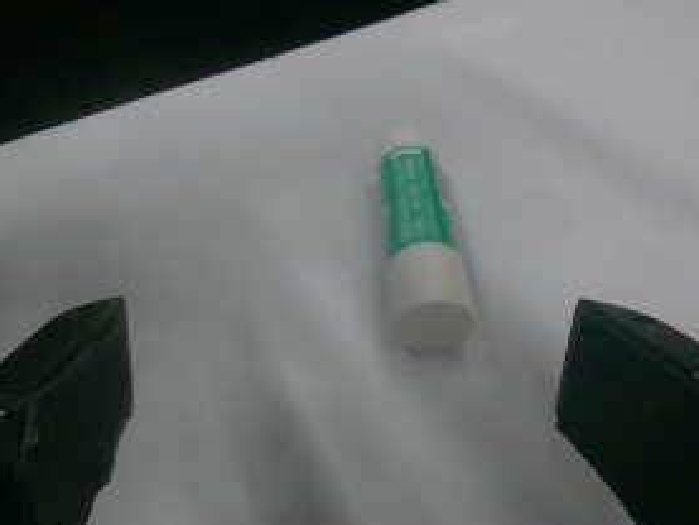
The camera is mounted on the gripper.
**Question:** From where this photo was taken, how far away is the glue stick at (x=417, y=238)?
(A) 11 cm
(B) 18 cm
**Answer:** (B) 18 cm

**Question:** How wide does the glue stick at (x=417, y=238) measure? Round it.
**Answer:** 2 cm

